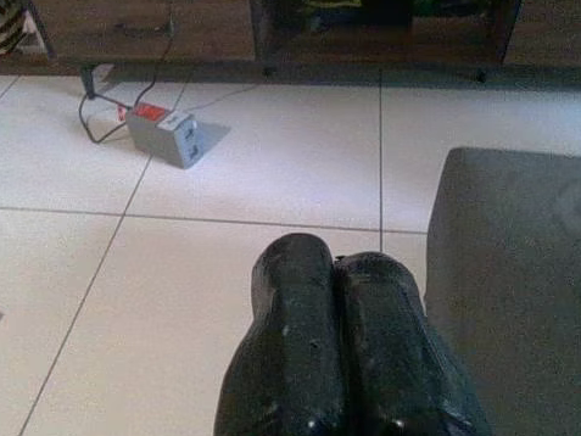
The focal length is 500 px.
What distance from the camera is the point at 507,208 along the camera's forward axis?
56.2cm

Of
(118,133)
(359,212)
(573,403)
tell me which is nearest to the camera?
(573,403)

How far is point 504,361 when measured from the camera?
449 mm

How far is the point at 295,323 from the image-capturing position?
0.218 ft

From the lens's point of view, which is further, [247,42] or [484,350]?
[247,42]

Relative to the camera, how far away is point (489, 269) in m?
0.516

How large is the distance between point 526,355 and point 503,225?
0.501 feet

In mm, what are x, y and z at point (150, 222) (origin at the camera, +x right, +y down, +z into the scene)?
(-305, 9, 1070)

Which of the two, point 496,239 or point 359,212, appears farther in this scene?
point 359,212

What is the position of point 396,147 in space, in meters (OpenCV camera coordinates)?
(0.249, -0.166, 1.175)

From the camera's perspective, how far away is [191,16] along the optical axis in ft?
3.702

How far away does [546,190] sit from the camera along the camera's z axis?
22.59 inches

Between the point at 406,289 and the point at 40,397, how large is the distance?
0.926 metres

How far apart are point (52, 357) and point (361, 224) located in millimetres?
638

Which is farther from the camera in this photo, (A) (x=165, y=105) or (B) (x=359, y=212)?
(A) (x=165, y=105)

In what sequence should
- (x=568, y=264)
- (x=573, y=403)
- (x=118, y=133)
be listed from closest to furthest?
(x=573, y=403) → (x=568, y=264) → (x=118, y=133)

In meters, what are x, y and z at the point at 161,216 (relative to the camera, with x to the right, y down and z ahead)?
(-0.284, -0.004, 1.079)

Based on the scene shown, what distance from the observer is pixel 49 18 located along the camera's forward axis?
1.177 m

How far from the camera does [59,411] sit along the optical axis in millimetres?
819

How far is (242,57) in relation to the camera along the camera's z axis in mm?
1190

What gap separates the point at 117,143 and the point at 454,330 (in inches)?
39.90

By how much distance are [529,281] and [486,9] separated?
34.52 inches

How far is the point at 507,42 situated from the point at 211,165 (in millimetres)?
717
